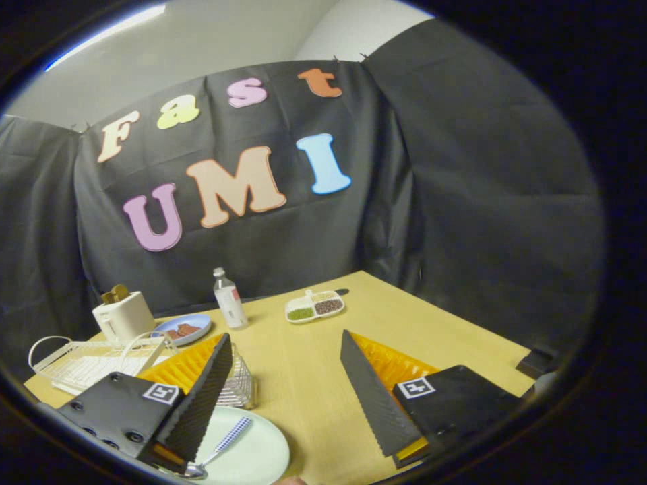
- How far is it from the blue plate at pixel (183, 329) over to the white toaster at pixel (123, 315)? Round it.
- Around 20 cm.
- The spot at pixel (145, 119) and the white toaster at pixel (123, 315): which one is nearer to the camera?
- The white toaster at pixel (123, 315).
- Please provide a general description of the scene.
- A wooden-toned table stands before dark curtains decorated with colourful letters reading "Fast UMI". Various items rest on the table, including plates, a bottle, a divided dish and a white rack. Two black and yellow gripper fingers extend into the foreground.
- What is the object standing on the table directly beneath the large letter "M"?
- A bottle.
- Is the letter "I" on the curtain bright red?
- No, it is light blue.
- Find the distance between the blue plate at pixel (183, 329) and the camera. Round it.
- Roughly 51 cm.
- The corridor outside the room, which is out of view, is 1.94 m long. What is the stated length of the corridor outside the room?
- The corridor is stated to be 1.94 m long.
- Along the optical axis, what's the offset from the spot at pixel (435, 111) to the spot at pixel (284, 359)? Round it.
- About -29 cm.
